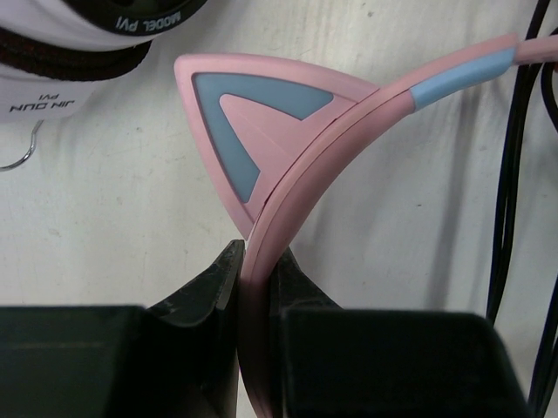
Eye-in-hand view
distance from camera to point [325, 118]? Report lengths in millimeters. ~93 mm.
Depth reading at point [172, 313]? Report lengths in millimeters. ~73 mm.
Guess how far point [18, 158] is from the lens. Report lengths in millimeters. ~185 mm.
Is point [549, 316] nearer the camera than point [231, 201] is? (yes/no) No.
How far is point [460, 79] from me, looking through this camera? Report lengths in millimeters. ~83 mm.
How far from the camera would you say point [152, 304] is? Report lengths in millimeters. ~198 mm.
